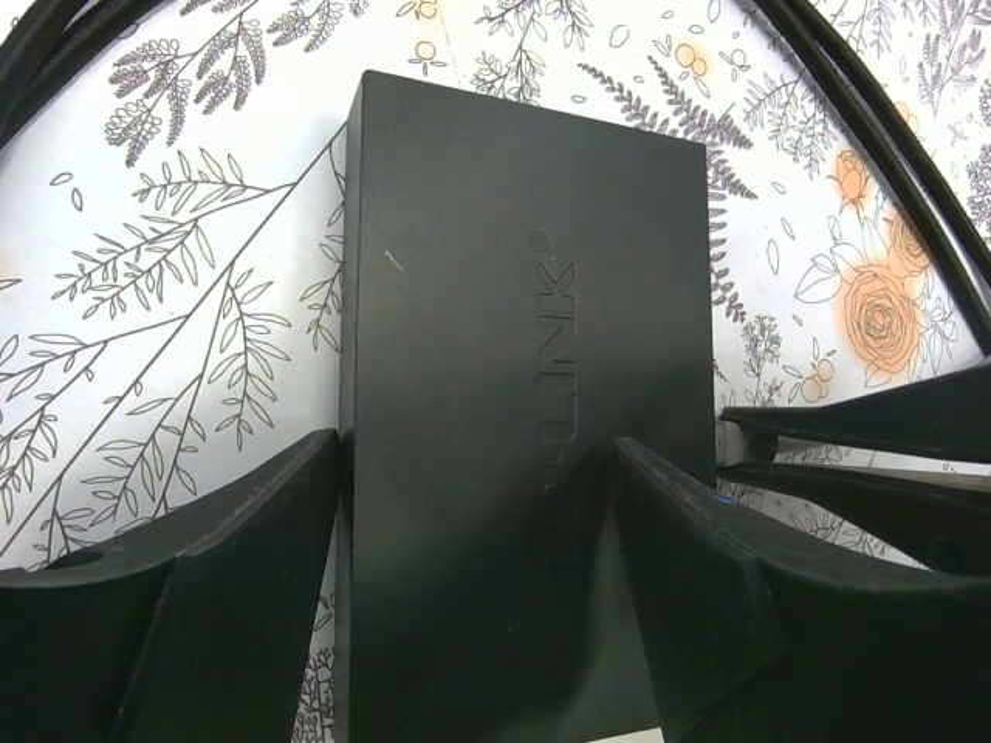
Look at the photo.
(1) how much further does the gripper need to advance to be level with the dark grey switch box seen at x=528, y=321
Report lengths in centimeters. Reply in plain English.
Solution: 2.3cm in the pointing direction.
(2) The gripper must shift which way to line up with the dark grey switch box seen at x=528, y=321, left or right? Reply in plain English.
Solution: Right, judging by the image.
